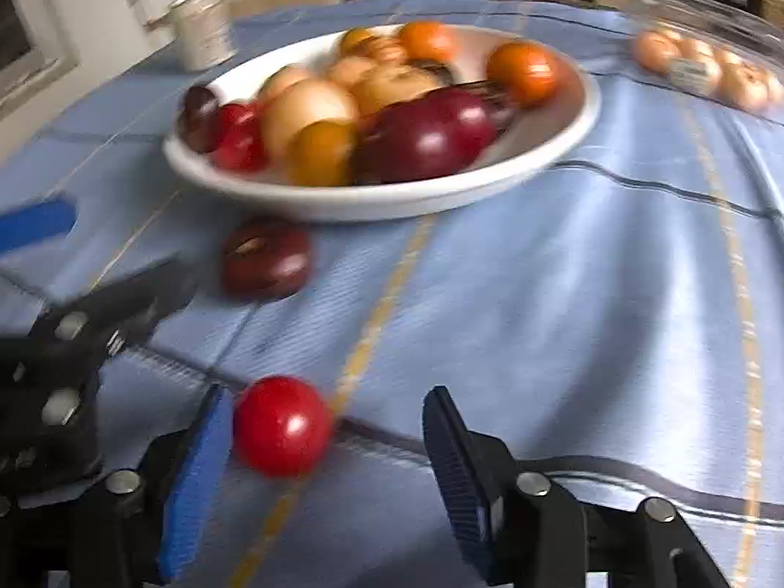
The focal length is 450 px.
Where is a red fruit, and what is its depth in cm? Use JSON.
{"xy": [283, 423], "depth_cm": 12.1}
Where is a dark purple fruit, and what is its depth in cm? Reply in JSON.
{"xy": [198, 127], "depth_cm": 22.5}
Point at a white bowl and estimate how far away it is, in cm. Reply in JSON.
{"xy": [546, 147], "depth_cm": 15.9}
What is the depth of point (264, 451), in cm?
12.0
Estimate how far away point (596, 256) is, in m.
0.165
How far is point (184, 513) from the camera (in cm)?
7.4
